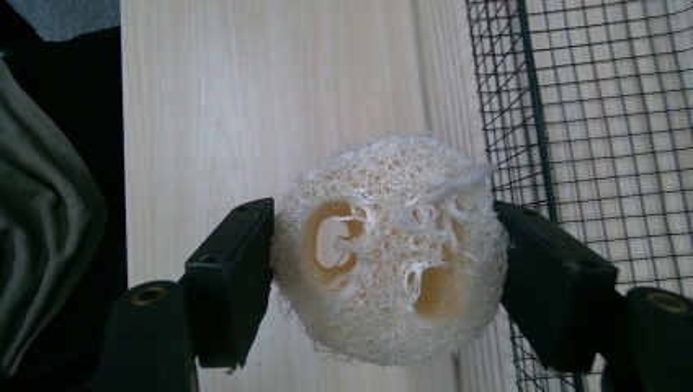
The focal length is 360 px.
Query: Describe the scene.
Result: A black gripper holds a pale, fibrous loofah over a light wooden surface. A black wire mesh basket or rack is on the right, and dark and grey-green fabric is visible on the left.
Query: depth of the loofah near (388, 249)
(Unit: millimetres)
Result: 83 mm.
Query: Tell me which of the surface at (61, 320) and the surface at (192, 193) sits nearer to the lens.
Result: The surface at (192, 193).
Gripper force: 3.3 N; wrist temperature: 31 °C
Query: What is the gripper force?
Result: 3.3 N
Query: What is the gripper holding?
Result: The gripper is holding a round, off-white loofah between its two black fingers.
